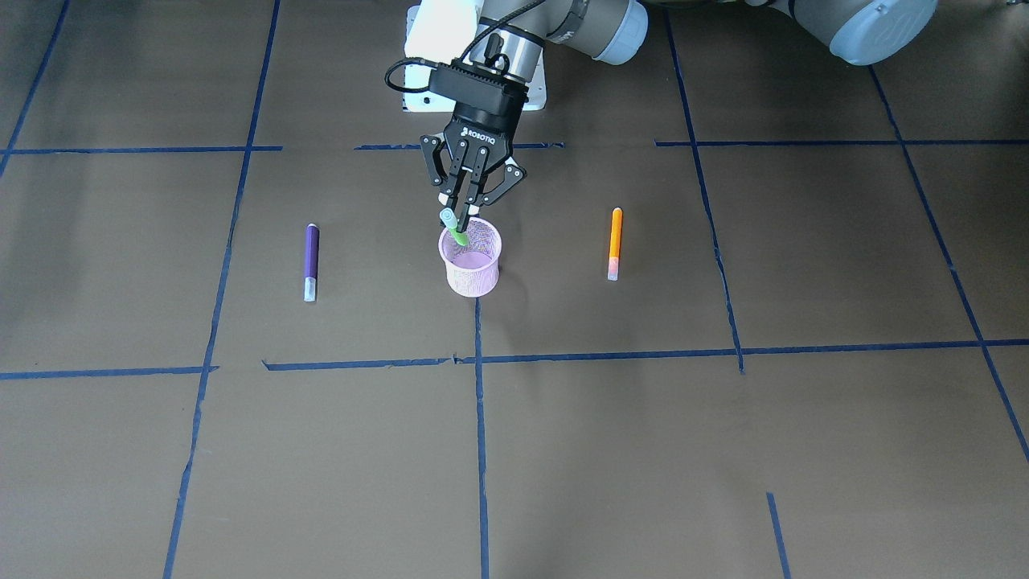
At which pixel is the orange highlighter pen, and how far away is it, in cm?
(614, 251), 91.6 cm
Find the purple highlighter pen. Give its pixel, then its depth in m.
(312, 231), 0.902 m
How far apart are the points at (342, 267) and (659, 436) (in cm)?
55.2
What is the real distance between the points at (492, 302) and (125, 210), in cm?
62.6
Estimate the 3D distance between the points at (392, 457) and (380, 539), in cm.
10.5
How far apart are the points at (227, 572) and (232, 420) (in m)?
0.19
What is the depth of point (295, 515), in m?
0.74
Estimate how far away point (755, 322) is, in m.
0.88
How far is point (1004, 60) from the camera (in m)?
1.14
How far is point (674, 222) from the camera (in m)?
0.95
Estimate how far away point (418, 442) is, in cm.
78.1
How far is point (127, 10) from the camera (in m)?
1.09
